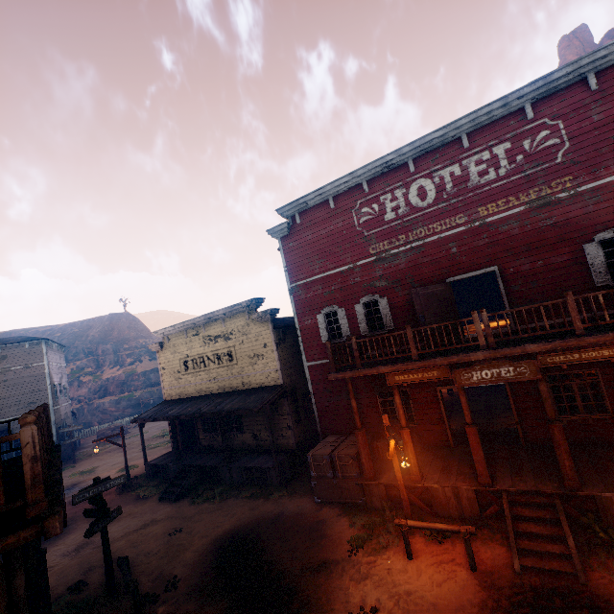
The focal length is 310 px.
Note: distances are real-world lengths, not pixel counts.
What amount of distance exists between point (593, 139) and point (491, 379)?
8.41 m

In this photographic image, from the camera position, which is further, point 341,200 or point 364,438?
point 341,200

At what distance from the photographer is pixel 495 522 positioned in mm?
8547

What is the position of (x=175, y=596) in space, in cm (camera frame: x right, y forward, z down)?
(-368, 857, 807)

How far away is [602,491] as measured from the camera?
756cm

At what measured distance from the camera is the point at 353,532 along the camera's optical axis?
9609 mm

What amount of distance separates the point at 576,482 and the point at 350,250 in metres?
10.5

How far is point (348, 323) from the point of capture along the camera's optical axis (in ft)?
45.9

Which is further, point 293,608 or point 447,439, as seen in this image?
point 447,439

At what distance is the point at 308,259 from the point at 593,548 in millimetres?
12988

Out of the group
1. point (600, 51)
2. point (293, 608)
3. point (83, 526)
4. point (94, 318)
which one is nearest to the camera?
point (293, 608)

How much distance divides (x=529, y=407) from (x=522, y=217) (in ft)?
21.6

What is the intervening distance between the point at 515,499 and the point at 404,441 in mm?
3113

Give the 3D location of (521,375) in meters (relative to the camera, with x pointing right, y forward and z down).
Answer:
(5.62, 8.05, 1.80)

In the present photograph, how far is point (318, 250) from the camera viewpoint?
48.3 feet

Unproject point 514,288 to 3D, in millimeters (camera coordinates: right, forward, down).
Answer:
(7305, 10797, -658)

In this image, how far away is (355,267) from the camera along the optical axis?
13.8 m

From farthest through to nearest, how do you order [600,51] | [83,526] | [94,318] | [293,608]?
1. [94,318]
2. [83,526]
3. [600,51]
4. [293,608]

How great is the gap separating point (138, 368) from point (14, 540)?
55963mm

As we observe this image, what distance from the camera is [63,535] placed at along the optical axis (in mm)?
13672

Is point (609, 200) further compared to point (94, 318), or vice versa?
point (94, 318)

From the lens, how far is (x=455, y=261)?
1173cm

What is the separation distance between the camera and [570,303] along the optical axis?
7.61 m
